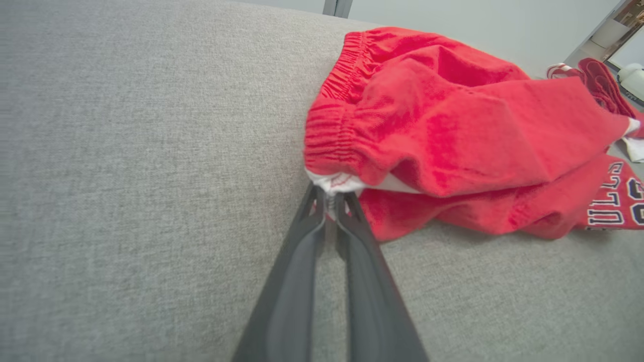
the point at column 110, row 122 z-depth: 13.4 centimetres.
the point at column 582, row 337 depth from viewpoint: 13.9 centimetres.
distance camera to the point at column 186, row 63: 17.9 centimetres.
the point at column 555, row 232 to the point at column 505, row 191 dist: 6.5 centimetres.
